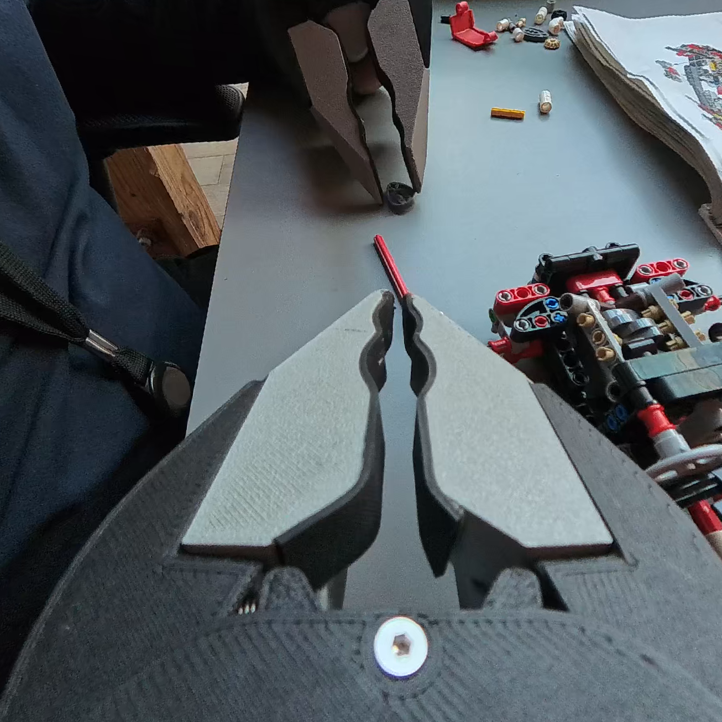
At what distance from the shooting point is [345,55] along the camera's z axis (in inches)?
9.32

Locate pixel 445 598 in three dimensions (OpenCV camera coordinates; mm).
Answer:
(30, 80, 152)

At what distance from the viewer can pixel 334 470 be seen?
0.077 metres

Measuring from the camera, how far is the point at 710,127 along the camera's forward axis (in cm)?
23.0

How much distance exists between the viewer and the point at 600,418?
6.40 inches

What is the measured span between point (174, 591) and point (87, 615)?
1.0 cm

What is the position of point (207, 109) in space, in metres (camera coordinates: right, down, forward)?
(-0.119, -0.201, 0.357)

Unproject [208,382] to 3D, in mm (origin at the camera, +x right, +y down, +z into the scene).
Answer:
(-68, 9, 210)

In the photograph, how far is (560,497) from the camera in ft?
0.229

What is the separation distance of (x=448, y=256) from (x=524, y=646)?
0.685ft

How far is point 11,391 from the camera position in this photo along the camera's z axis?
0.194m

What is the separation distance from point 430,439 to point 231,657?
0.144 feet

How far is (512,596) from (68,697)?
0.052 m

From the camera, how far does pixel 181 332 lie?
293 mm

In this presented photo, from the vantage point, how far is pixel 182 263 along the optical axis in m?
0.428

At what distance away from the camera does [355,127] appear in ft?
0.799

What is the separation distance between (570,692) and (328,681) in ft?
0.083

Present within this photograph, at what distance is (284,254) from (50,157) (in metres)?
0.125
